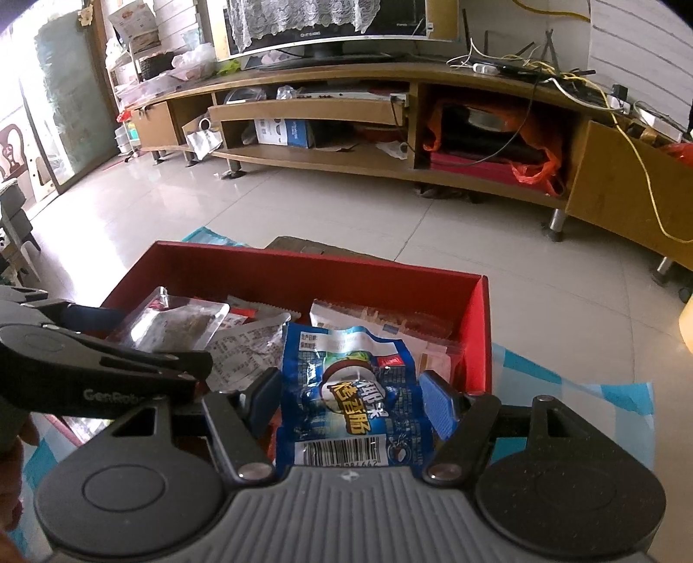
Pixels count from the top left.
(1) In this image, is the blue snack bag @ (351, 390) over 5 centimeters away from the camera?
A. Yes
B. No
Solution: A. Yes
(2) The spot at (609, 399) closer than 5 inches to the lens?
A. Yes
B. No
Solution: B. No
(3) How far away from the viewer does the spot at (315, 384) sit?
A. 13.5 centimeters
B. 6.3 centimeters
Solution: A. 13.5 centimeters
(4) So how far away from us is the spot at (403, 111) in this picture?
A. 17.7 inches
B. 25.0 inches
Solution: B. 25.0 inches
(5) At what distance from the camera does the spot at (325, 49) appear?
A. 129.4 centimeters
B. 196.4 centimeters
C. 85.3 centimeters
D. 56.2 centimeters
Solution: C. 85.3 centimeters
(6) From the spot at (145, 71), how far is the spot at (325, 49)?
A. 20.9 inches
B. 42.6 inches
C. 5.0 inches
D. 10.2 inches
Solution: B. 42.6 inches
